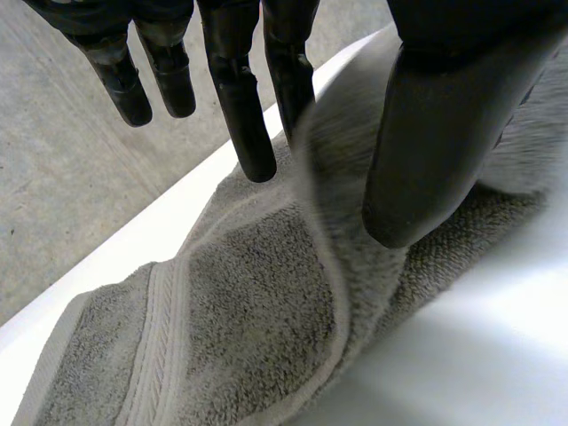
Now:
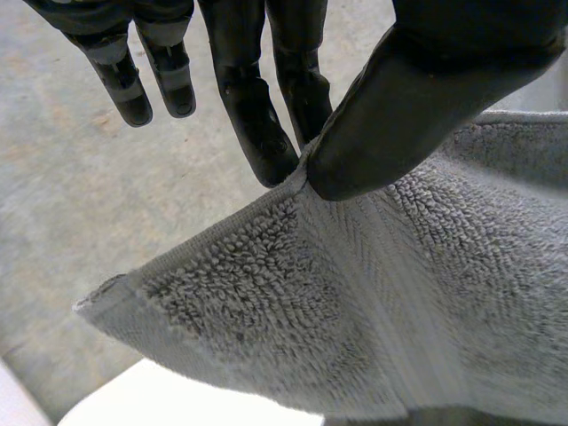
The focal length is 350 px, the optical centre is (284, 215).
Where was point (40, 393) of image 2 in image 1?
out of view
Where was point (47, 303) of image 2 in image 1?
out of view
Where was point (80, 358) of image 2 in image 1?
out of view
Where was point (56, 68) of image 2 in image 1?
out of view
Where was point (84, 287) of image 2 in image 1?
out of view
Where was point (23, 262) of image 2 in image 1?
out of view
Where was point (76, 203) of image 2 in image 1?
out of view
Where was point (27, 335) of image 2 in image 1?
out of view
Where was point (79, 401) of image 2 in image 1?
out of view
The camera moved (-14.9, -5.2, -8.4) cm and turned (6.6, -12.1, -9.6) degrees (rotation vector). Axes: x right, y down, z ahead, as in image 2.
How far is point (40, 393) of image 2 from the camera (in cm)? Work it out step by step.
Same point in image 1: out of view, so can't triangulate
Depth by eye ≈ 57.4 cm
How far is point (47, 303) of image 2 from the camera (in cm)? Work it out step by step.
Same point in image 1: out of view, so can't triangulate
Depth by eye ≈ 57.8 cm
